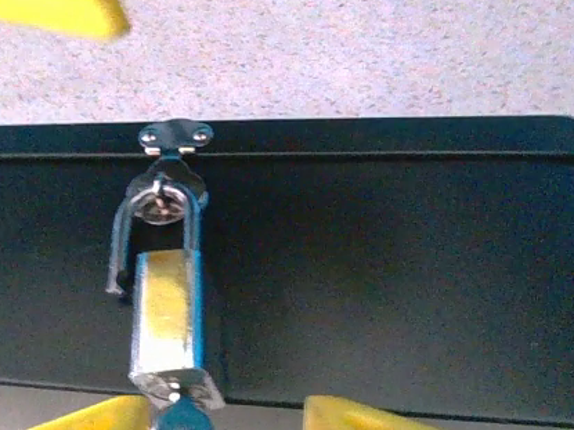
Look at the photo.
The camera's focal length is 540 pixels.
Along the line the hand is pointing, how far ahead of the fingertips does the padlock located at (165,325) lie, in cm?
2.3

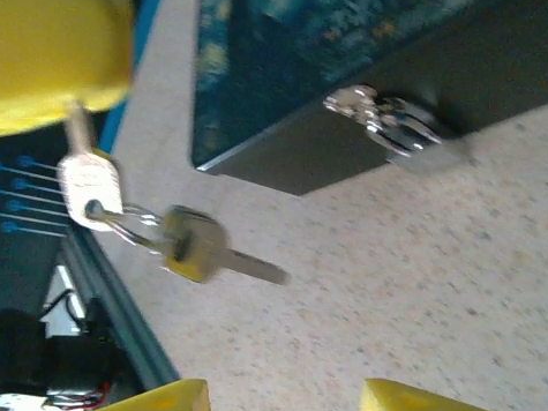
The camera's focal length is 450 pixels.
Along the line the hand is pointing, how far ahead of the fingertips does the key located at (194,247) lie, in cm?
2.8

